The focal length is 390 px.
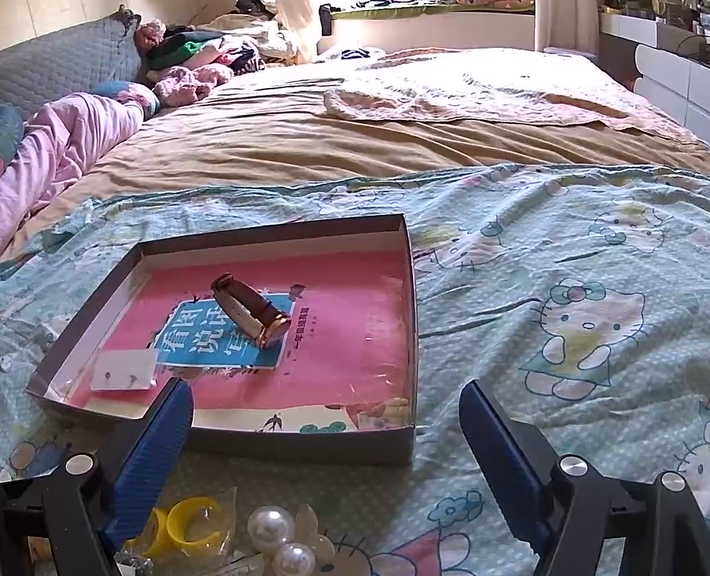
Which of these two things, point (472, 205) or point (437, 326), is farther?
point (472, 205)

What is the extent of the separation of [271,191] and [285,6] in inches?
90.50

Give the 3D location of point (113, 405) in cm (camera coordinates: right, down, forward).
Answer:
(-19.2, 9.6, 26.1)

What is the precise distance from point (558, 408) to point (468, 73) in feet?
3.377

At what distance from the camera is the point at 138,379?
27.1 cm

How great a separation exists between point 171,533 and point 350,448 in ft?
0.370

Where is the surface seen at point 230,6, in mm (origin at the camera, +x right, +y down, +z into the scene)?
(-857, -2046, 2189)

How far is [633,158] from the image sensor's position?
1.529 feet

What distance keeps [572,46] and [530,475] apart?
9.430 ft

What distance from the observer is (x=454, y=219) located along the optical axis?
400 millimetres

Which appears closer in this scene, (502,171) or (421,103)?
(502,171)

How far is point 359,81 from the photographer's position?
3.434 feet

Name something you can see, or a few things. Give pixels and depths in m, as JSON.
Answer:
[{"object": "white earring card", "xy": [124, 372], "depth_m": 0.275}, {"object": "shallow box", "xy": [304, 447], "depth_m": 0.202}, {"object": "brown-strap watch", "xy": [253, 313], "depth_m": 0.270}]

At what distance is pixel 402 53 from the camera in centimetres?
135.6

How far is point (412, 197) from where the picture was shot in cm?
45.4

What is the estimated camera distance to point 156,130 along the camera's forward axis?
1.080m

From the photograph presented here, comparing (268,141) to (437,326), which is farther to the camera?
(268,141)

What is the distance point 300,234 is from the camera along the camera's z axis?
38.2 cm
